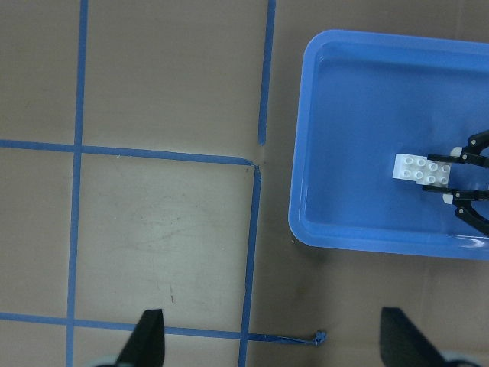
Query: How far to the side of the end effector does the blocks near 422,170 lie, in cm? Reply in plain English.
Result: Laterally, the blocks near 422,170 lies away from the gripper tips by 20.8 centimetres to the right.
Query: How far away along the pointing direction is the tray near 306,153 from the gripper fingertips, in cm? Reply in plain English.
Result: The fingertips would draw even with the tray near 306,153 after a forward move of 28.9 centimetres.
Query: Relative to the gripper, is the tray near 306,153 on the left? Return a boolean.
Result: false
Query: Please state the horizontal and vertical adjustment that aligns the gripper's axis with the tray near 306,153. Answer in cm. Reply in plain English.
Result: Aligning the claw with the tray near 306,153 in gripper coordinates takes 5.9 centimetres to the right and 6.5 centimetres up.
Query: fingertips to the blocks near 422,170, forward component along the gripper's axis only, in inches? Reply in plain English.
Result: In the gripper's forward direction, the gap from the tips to the blocks near 422,170 measures 11.7 inches.
